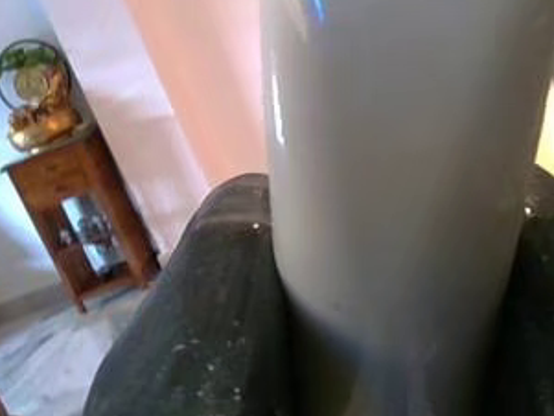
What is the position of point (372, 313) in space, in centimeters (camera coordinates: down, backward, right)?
(0.9, -6.4, 0.8)

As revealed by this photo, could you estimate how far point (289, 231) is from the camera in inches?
2.53

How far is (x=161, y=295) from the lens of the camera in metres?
0.067

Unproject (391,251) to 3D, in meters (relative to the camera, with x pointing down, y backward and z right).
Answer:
(0.004, -0.061, 0.009)

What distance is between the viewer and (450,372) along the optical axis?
6.8 cm

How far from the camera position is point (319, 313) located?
6.5 centimetres

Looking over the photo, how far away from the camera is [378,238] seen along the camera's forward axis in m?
0.061

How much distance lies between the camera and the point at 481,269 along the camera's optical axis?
0.064 m

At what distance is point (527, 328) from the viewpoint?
0.209 ft

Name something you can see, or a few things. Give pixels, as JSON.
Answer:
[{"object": "handle", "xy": [427, 28]}]

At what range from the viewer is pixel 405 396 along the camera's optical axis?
0.224ft
